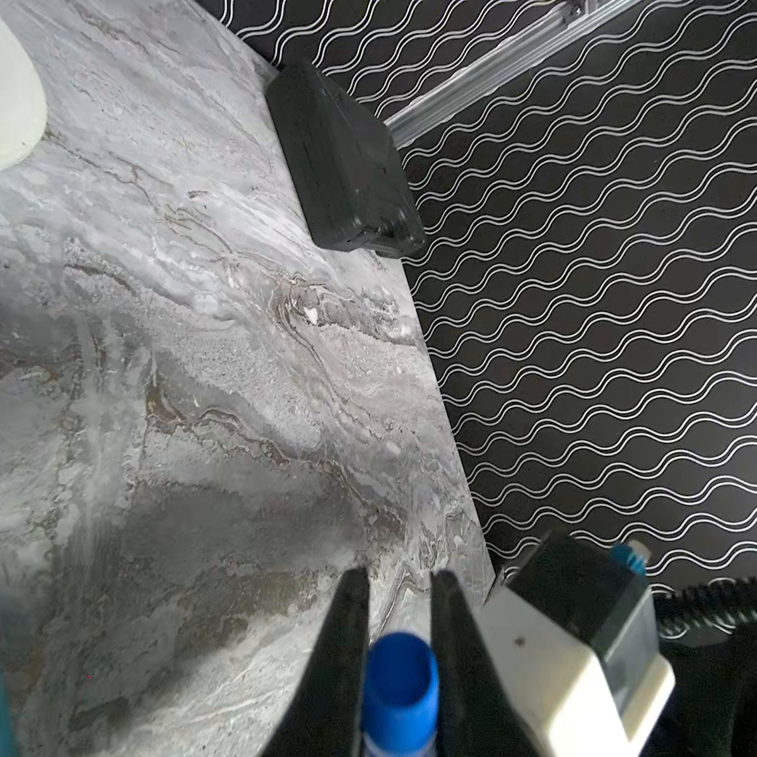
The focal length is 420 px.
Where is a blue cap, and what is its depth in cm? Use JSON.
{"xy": [403, 668], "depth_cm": 7.0}
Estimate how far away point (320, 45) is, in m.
0.571
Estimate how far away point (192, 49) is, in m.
0.389
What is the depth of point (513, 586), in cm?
11.9
